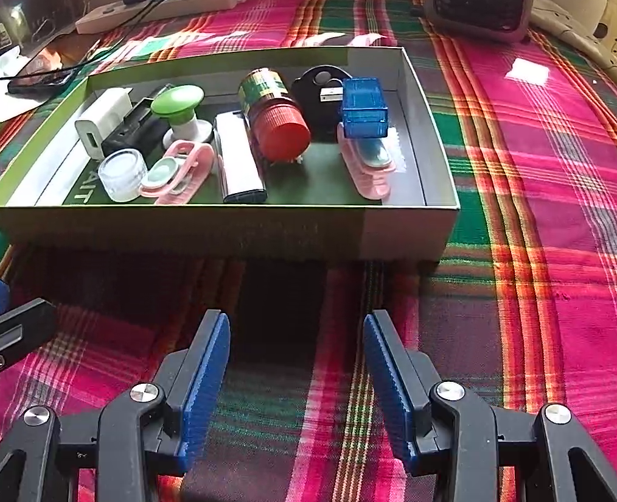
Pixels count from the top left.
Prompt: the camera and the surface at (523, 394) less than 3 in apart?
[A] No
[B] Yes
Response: [A]

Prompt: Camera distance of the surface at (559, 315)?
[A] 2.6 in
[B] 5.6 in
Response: [B]

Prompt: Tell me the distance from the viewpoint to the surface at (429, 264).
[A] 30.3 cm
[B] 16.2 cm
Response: [B]

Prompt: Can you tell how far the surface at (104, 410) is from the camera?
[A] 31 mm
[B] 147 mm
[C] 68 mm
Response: [C]

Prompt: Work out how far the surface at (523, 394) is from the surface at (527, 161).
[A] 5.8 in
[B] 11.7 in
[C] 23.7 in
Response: [A]

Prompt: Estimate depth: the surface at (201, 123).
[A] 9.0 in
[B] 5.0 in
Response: [A]

